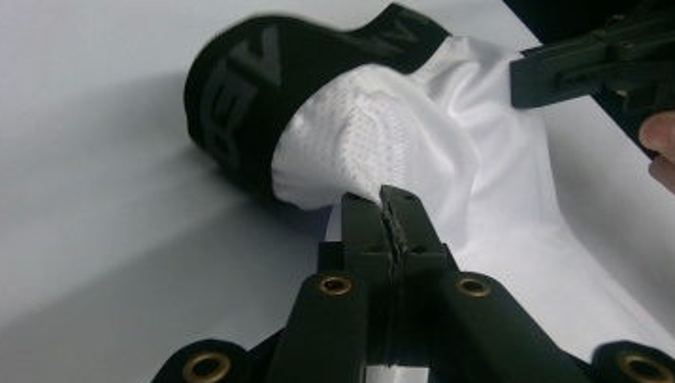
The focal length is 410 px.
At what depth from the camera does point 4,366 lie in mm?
98

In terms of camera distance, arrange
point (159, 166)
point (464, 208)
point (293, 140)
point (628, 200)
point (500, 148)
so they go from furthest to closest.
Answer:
point (628, 200) → point (500, 148) → point (464, 208) → point (159, 166) → point (293, 140)

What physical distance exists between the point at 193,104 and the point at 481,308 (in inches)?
3.90

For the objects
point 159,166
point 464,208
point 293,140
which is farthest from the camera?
point 464,208

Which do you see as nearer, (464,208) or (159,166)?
(159,166)

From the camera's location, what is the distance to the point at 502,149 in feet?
0.66

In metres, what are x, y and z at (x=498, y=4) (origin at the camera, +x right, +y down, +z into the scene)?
(0.160, -0.185, 0.403)

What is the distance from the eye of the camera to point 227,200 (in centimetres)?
14.9

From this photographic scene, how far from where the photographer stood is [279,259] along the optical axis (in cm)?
14.7

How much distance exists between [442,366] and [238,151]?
0.08 m

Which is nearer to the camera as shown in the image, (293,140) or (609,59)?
(293,140)

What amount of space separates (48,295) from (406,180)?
0.11m

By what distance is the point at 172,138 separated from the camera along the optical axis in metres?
0.15

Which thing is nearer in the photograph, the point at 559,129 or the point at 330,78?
the point at 330,78

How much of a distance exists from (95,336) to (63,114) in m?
0.08

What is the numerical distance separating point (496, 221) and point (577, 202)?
0.10 m

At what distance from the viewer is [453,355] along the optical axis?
0.07 meters

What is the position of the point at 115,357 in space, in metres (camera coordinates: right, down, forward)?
(-0.059, 0.044, 0.109)

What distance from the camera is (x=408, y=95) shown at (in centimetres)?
14.0

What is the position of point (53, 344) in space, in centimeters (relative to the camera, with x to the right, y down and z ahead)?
(-7.3, 3.9, 10.4)

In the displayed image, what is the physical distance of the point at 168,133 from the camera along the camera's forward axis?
15.2 centimetres

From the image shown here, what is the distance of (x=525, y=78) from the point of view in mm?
193

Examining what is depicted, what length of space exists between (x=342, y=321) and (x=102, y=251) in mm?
90
